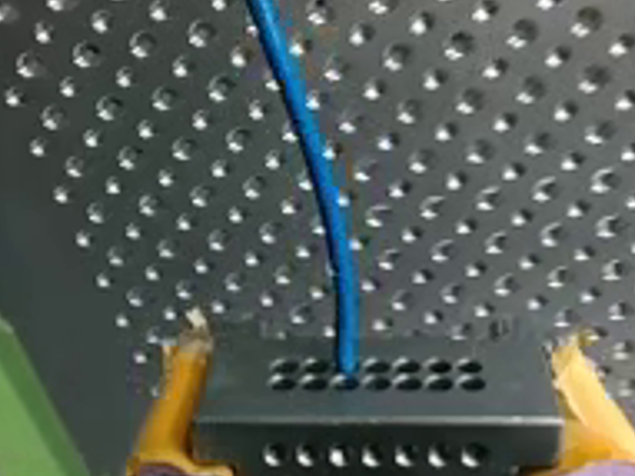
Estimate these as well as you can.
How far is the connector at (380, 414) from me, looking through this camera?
The camera is 110mm from the connector at (380, 414).
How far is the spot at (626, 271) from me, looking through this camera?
The camera is 366mm from the spot at (626, 271).
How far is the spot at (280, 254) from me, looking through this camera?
The camera is 374mm from the spot at (280, 254).
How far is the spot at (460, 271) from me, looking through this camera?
The camera is 371mm from the spot at (460, 271).
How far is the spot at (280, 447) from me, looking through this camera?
The camera is 112mm from the spot at (280, 447).
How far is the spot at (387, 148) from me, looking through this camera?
The camera is 344mm from the spot at (387, 148).
